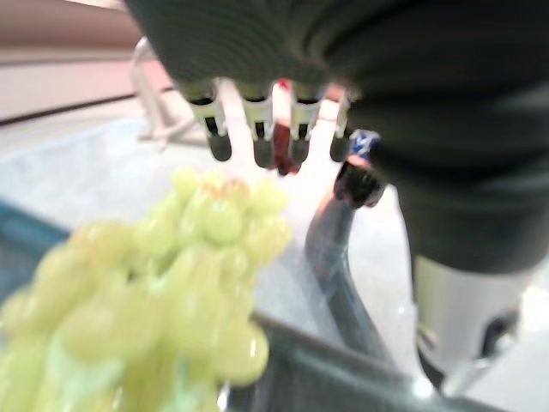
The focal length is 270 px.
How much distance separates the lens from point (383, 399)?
6.15 inches

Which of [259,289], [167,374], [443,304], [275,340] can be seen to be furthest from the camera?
[259,289]

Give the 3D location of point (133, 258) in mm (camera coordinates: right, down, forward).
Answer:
(-57, 15, 101)

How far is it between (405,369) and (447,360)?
0.120 m

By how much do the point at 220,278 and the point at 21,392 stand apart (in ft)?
0.212

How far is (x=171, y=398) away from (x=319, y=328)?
0.407ft

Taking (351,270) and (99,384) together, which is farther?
(351,270)

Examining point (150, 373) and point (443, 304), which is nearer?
point (443, 304)

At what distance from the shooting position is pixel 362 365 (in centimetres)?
17.0

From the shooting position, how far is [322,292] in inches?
8.65

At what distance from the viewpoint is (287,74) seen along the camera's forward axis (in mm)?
83

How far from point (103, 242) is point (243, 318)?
0.198 feet

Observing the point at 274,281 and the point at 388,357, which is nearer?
the point at 388,357

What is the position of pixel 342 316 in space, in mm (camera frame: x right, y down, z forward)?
(46, 73, 203)

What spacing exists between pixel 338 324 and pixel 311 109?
14.9cm

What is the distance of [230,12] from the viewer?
0.202 ft

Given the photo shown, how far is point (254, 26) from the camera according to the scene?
6.5 centimetres

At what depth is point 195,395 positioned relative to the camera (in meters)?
0.086

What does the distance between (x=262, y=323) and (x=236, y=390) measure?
1.72 inches

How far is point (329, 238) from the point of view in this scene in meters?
0.281

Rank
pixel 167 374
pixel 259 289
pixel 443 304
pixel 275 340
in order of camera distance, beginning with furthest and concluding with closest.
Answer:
pixel 259 289
pixel 275 340
pixel 167 374
pixel 443 304

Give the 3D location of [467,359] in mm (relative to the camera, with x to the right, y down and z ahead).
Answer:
(50, 37, 71)

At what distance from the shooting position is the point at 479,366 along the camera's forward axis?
0.235 ft
